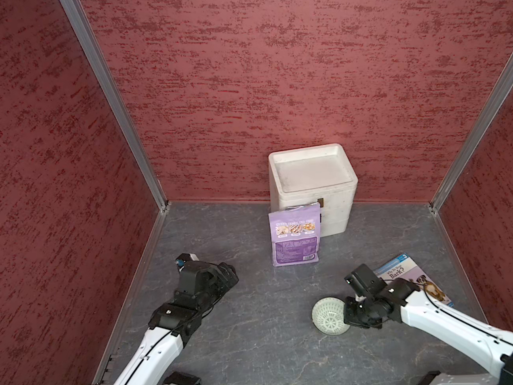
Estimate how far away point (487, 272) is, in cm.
95.9
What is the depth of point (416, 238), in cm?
112.1
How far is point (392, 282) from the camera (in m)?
0.615
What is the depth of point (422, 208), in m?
1.228
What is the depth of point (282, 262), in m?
1.016
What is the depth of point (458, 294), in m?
0.979
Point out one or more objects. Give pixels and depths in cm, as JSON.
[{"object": "white three-drawer foam cabinet", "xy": [327, 176], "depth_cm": 98.9}]
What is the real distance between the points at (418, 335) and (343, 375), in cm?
26.7
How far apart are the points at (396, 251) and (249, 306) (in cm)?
57.9
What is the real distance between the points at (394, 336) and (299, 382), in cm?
32.0
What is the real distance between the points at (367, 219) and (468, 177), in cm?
39.4
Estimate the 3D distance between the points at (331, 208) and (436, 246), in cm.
45.3
